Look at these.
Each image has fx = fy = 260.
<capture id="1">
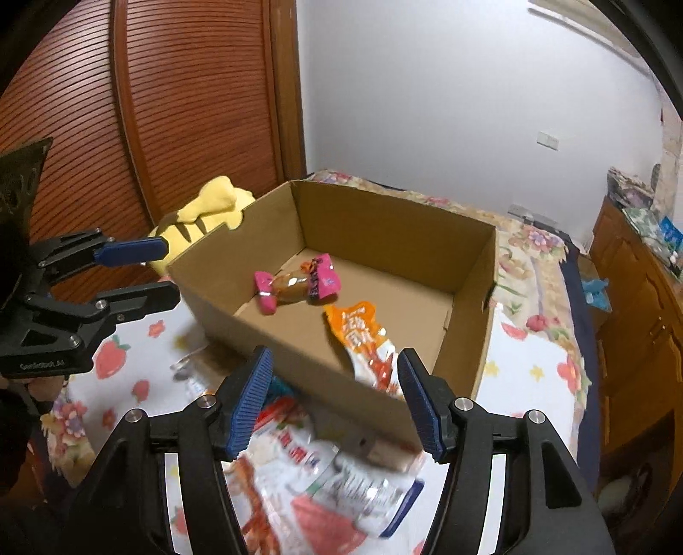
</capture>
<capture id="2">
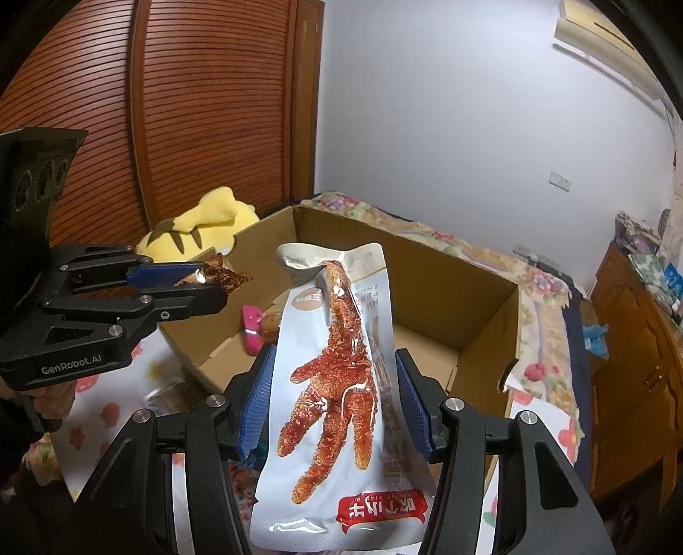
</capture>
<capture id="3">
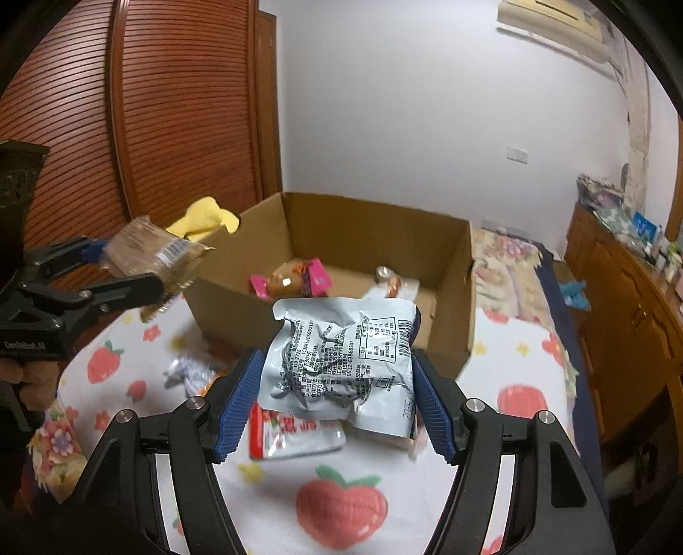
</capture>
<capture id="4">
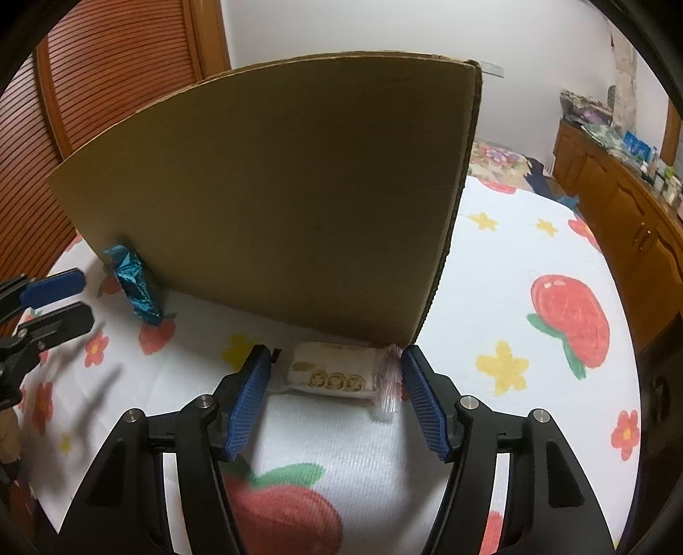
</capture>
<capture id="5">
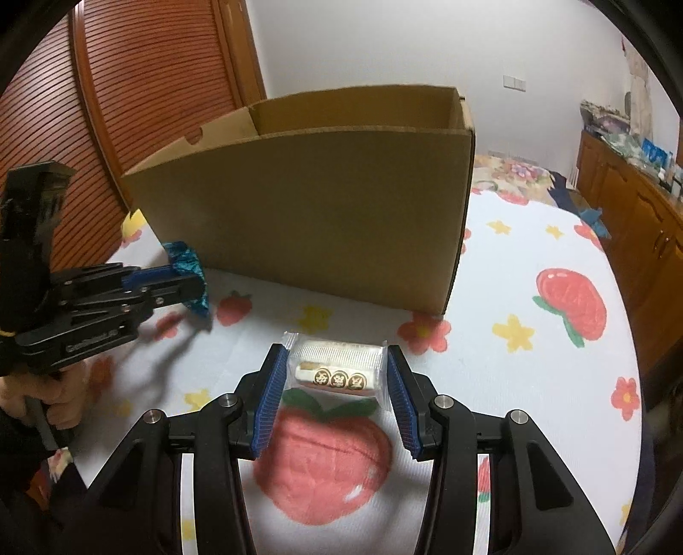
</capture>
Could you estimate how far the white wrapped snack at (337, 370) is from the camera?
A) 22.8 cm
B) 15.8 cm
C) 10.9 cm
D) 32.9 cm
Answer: C
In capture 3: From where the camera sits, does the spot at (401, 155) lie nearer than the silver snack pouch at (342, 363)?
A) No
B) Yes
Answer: A
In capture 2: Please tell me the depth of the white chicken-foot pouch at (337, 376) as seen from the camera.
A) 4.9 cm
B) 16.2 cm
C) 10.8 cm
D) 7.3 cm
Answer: C
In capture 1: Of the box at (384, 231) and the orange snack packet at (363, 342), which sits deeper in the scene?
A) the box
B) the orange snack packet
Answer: A
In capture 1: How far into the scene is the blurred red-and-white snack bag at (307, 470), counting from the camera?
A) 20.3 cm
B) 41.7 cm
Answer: A
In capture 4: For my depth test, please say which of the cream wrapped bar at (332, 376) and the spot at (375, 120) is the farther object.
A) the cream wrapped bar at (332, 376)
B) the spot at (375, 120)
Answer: A
